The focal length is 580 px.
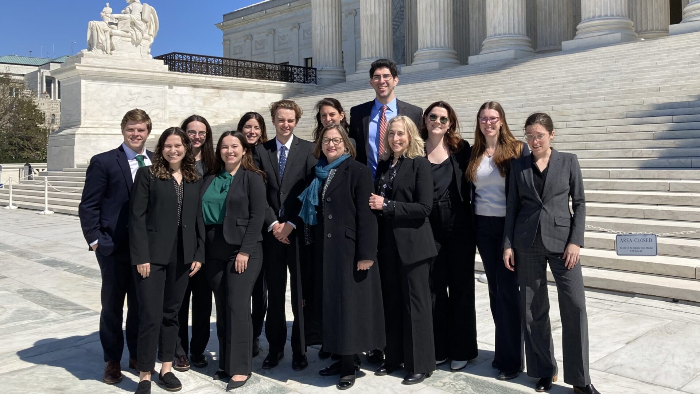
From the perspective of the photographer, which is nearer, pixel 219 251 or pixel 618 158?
pixel 219 251

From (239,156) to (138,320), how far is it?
1.49 metres

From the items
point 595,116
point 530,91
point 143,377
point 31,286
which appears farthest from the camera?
point 530,91

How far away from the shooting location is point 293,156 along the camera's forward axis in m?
4.59

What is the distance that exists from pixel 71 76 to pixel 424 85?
11.7 metres

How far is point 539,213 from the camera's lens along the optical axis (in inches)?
151

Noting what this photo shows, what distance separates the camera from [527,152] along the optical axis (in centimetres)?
414

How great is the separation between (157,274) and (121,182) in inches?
30.4

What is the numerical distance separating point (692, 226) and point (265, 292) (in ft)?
16.4

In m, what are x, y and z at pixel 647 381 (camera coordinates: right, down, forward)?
(1.97, 1.22, 3.85)

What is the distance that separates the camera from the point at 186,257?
4.09 meters

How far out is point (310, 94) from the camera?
24.0 meters

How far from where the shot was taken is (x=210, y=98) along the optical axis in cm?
2266

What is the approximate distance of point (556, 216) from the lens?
3832 millimetres

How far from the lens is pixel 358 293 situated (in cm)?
405

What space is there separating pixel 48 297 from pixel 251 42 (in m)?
36.1

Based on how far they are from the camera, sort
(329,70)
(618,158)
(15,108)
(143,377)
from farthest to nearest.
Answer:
(15,108) → (329,70) → (618,158) → (143,377)

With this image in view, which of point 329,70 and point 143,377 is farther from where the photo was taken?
point 329,70

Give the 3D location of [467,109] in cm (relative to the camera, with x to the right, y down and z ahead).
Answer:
(298, -220, 1473)

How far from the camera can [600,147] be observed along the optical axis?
32.6 feet

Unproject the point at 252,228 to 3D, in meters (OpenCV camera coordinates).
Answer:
(-0.69, 0.23, 4.14)

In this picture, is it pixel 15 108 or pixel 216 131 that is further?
pixel 15 108

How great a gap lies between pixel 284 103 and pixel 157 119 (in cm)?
1753
